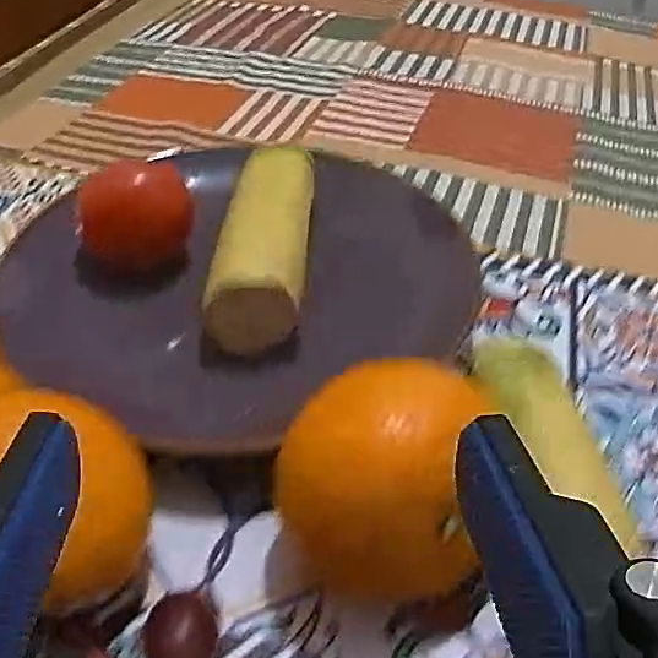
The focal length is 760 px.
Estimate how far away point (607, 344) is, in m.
0.285
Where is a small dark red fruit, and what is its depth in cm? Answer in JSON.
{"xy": [181, 640], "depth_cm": 17.8}
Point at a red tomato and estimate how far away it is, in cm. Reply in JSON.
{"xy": [135, 215], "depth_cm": 30.0}
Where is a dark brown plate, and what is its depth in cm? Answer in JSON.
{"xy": [384, 268], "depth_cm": 31.0}
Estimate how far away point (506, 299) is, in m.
0.311
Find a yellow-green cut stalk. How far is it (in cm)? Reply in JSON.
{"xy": [261, 248], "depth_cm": 27.5}
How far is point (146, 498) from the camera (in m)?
0.196
